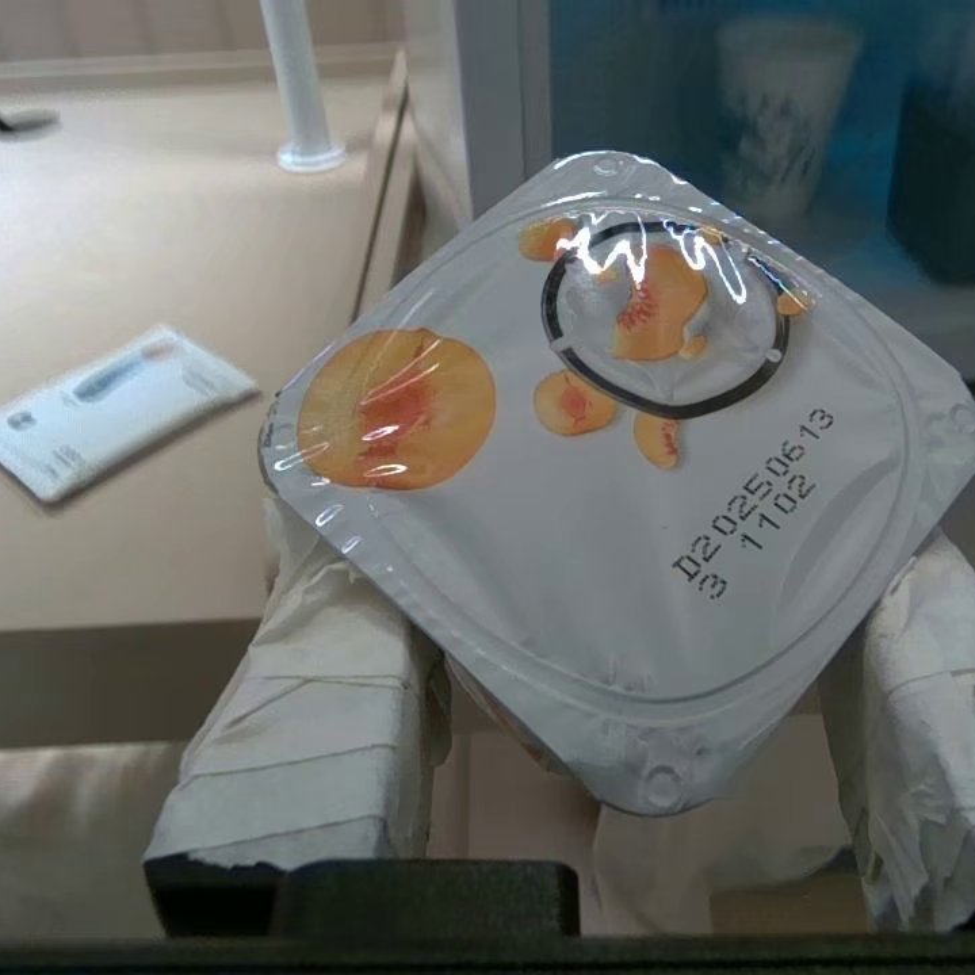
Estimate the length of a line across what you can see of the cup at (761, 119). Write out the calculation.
Real size ≈ 5.9 cm
Endpoints: (719, 121), (834, 117)
Size in the image = √((834 − 719)² + (121 − 117)²) = 115 px
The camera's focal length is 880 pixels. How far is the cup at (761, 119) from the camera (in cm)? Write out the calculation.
Depth = focal length × real size / size in the image = 880 × 5.9 / 115 = 45.1 cm
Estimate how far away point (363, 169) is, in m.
0.697
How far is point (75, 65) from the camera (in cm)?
85.3
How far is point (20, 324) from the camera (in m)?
0.538
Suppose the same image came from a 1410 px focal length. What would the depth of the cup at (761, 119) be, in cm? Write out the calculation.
Depth = focal length × real size / size in the image = 1410 × 5.9 / 115 = 72.3 cm
